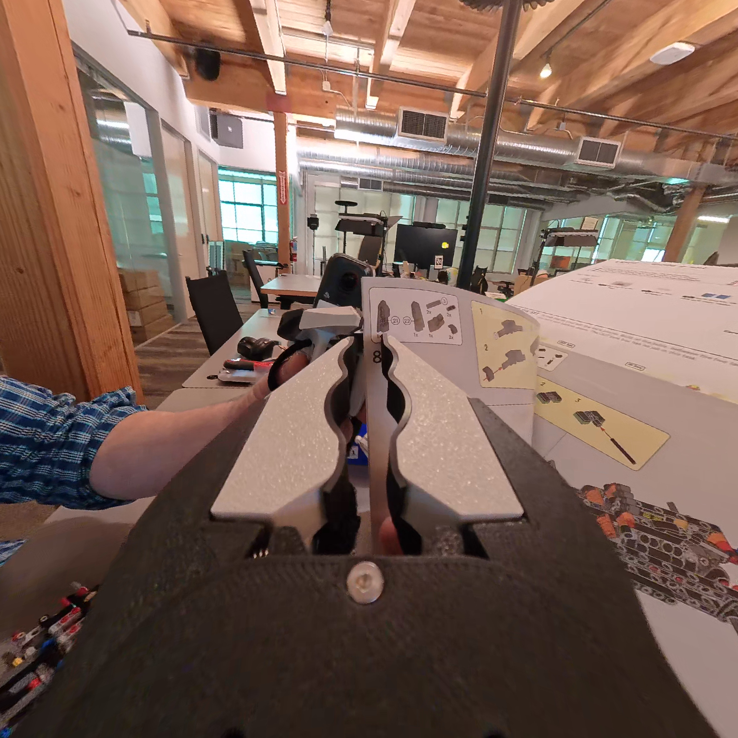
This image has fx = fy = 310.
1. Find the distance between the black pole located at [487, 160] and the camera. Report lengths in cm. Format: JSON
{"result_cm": 96.1}
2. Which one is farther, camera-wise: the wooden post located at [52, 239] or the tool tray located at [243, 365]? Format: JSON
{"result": "tool tray"}
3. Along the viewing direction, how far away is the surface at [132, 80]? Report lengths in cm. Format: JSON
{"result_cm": 304.5}
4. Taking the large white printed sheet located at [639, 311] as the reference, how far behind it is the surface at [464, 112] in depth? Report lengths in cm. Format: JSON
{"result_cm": 412.2}
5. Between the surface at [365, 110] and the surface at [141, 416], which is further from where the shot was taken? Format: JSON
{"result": "surface at [365, 110]"}
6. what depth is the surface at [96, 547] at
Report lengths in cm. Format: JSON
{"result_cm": 40.1}
